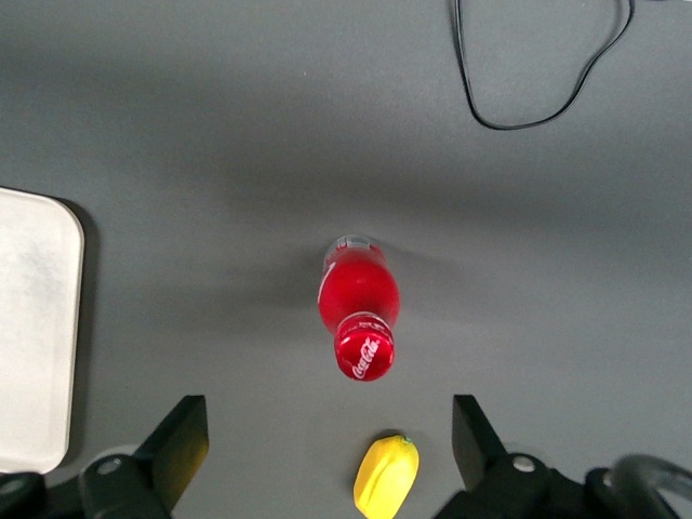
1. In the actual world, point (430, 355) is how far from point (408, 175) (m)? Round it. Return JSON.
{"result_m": 0.16}
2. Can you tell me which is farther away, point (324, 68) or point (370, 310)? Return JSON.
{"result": "point (324, 68)"}
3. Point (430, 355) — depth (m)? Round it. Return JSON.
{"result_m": 0.38}
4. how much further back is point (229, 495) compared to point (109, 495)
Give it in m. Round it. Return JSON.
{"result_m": 0.33}
